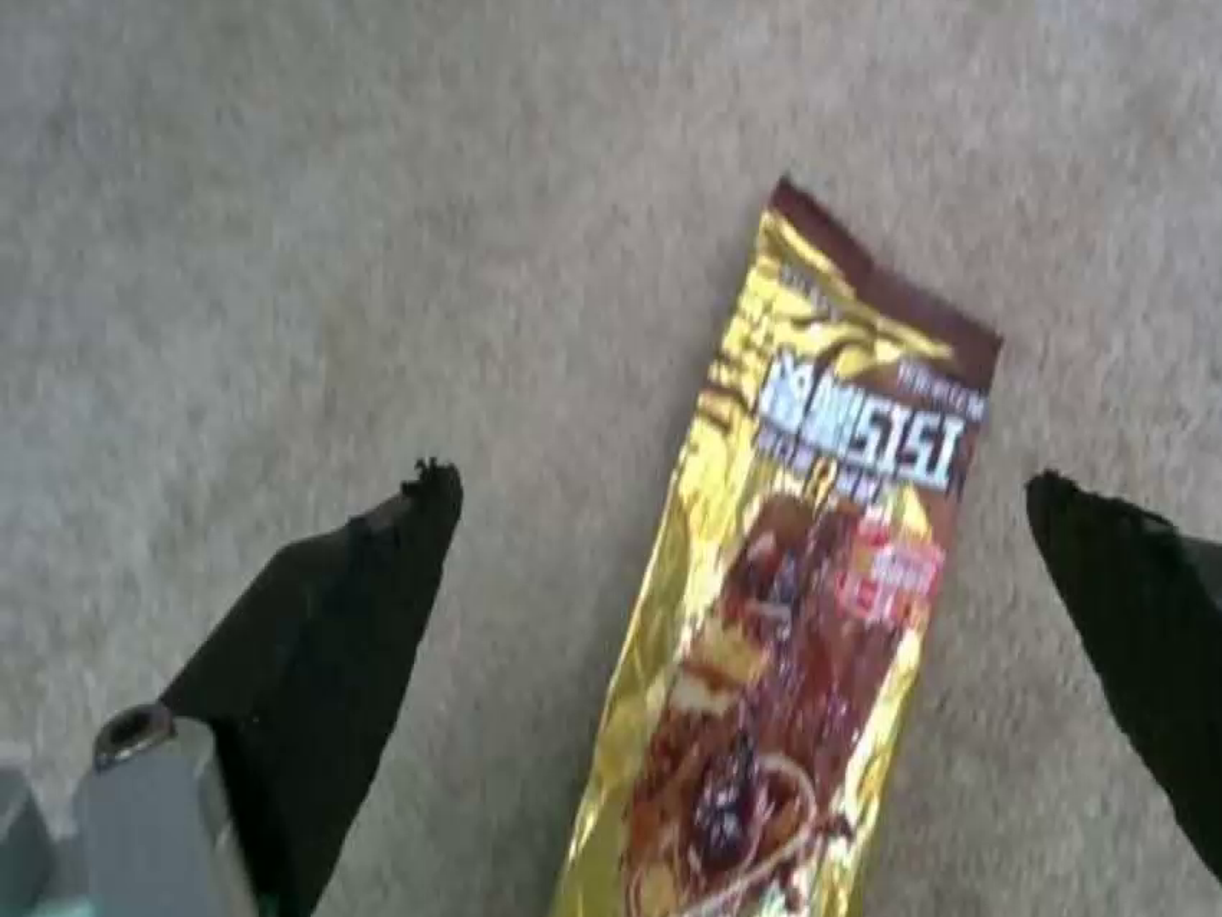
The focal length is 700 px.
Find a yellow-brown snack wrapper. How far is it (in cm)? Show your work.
Pixel: (769, 661)
Opposite edges: (652, 557), (923, 633)
Apparent size = √((923 - 652)² + (633 - 557)²) = 281 px
Physical size ≈ 7.1 cm
Distance from the camera = focal length · physical size / apparent size = 700 · 7.1 / 281 = 17.7 cm
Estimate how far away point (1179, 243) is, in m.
0.234
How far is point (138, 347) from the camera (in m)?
0.172
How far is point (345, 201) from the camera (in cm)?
19.0
